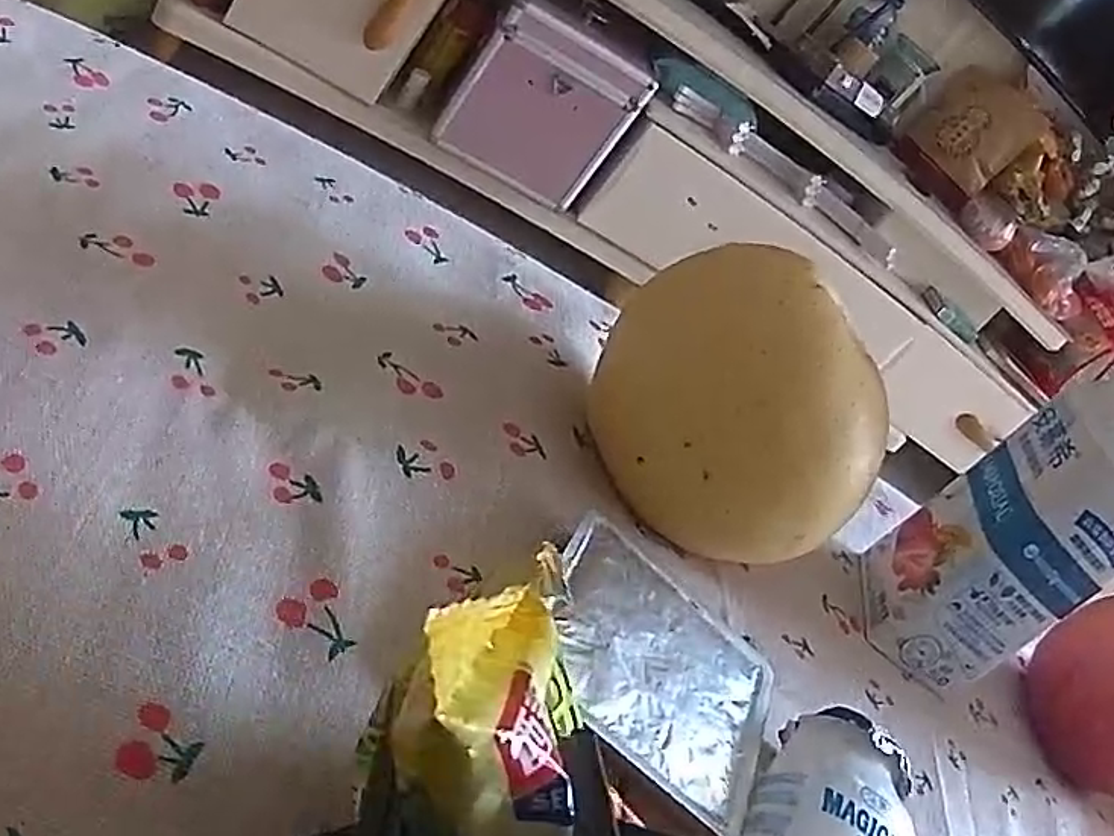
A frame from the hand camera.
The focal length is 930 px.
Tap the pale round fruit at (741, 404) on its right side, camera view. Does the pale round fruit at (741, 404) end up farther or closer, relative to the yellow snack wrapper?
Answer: closer
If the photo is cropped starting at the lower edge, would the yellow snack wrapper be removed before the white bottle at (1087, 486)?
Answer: yes
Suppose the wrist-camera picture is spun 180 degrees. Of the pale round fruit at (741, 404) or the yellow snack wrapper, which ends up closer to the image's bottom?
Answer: the pale round fruit
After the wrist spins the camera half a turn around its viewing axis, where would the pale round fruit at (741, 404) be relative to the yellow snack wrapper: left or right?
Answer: left
